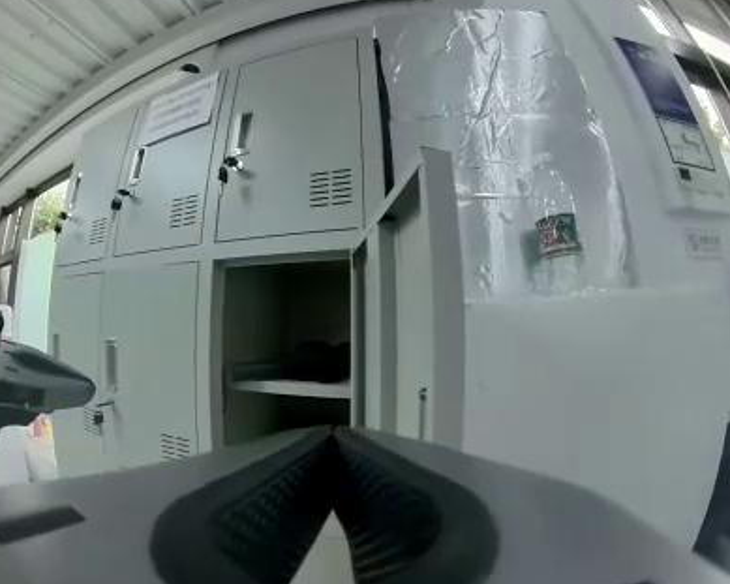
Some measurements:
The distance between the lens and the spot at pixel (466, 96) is 46 cm.
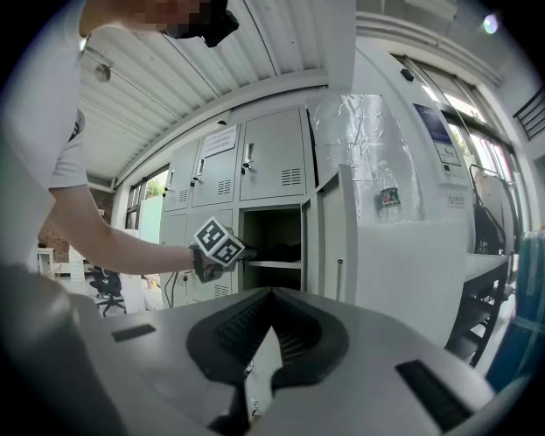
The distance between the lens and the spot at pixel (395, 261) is 29 cm.
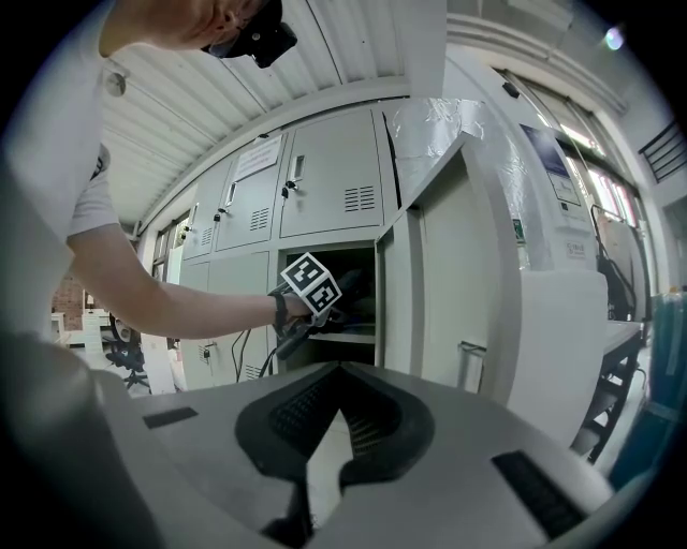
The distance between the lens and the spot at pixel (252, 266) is 41 cm.
